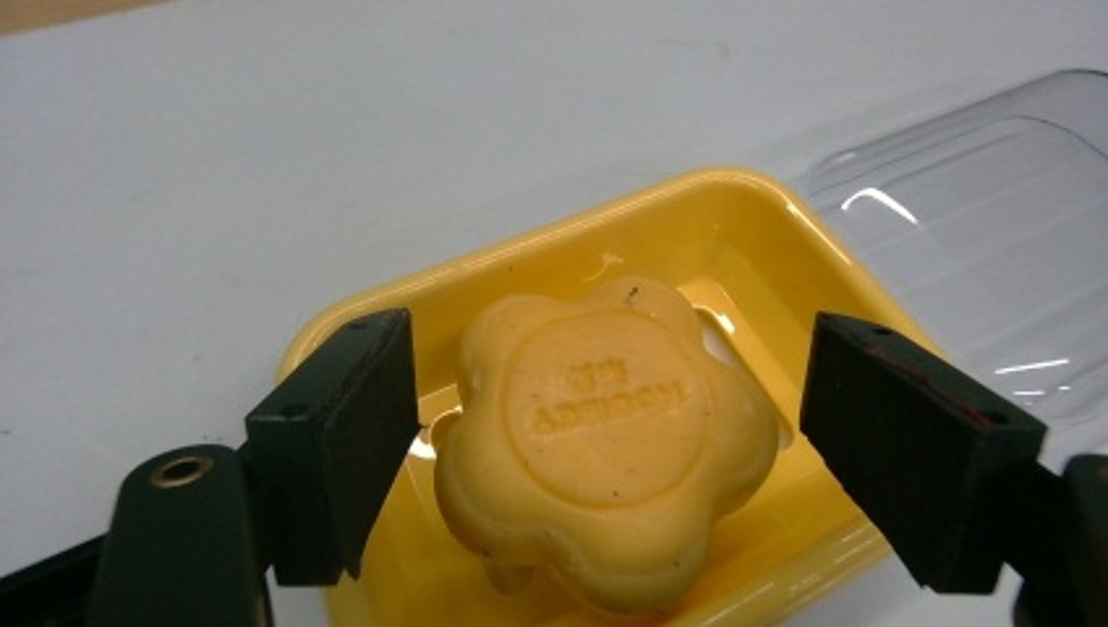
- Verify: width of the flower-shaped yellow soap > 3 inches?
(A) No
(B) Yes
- A
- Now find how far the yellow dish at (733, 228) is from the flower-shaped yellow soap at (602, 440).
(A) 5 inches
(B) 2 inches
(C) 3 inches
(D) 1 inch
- C
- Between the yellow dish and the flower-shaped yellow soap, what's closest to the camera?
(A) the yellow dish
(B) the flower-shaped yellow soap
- B
